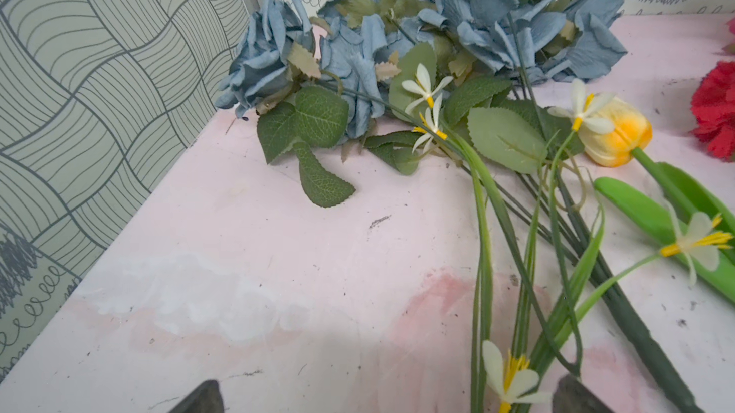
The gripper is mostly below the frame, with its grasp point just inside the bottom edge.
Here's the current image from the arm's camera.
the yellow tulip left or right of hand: right
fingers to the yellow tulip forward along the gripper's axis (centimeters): 12.4
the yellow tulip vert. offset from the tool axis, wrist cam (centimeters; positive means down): -3.0
